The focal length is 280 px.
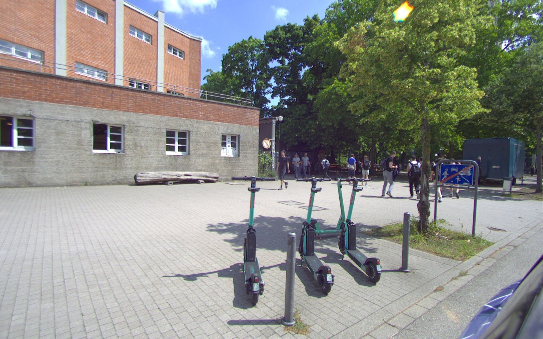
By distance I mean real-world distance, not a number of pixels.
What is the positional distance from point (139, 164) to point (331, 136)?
15853 mm

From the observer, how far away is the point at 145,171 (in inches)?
499

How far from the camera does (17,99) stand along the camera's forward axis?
32.7 ft

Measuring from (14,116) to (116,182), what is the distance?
158 inches

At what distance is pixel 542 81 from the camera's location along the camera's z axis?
548 inches

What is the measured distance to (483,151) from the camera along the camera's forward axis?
18.4m

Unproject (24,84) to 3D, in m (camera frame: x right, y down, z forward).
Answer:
(-8.75, -2.82, 10.08)

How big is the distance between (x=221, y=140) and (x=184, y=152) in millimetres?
2130

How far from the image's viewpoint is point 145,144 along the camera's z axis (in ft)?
41.6

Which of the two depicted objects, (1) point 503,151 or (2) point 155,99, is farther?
(1) point 503,151

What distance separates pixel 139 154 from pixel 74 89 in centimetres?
340

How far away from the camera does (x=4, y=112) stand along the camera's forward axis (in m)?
9.78

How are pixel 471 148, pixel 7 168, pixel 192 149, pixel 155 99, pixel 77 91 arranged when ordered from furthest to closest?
1. pixel 471 148
2. pixel 192 149
3. pixel 155 99
4. pixel 77 91
5. pixel 7 168

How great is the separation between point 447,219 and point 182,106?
460 inches

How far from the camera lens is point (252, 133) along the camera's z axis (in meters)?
16.3

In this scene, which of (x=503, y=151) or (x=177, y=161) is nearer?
(x=177, y=161)

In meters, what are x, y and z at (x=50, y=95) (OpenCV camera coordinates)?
(-8.15, -2.55, 10.54)

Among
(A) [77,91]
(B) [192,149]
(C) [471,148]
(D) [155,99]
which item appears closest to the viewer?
(A) [77,91]

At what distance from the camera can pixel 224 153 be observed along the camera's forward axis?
15445 millimetres

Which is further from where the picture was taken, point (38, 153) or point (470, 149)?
point (470, 149)

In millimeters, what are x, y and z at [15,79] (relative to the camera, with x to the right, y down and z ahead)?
(-8933, -2947, 9922)

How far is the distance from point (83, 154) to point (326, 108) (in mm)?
15267

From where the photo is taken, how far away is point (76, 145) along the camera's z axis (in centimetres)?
1108
